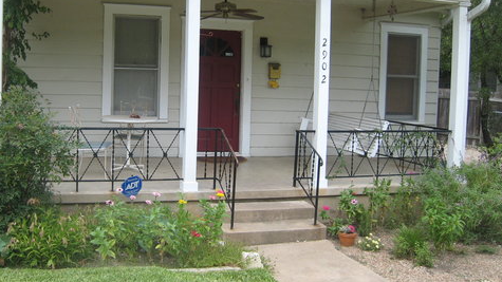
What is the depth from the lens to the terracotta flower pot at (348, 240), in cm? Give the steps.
Opposite edges: (337, 237), (357, 237)
True span parallel to the image plane ≈ 21.2 cm
Span in pixels = 357 - 337 = 20 px
Focal length ≈ 510 px
Distance from the camera = focal length * true span / span in pixels = 510 * 21.2 / 20 = 540.6 cm
